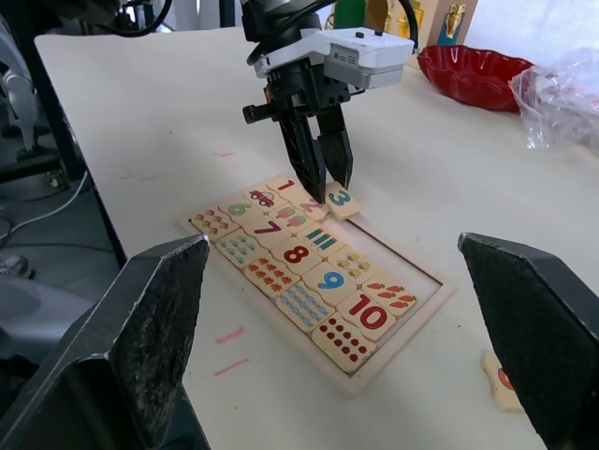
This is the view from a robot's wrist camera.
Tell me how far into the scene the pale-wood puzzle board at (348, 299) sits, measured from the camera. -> 27.0 cm.
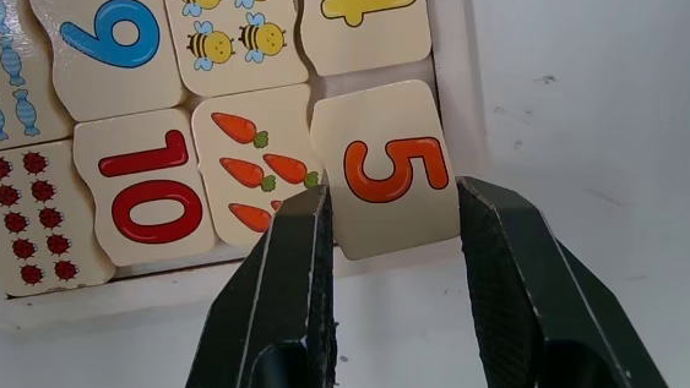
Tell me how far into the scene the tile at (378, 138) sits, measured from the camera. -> 10.2 cm.
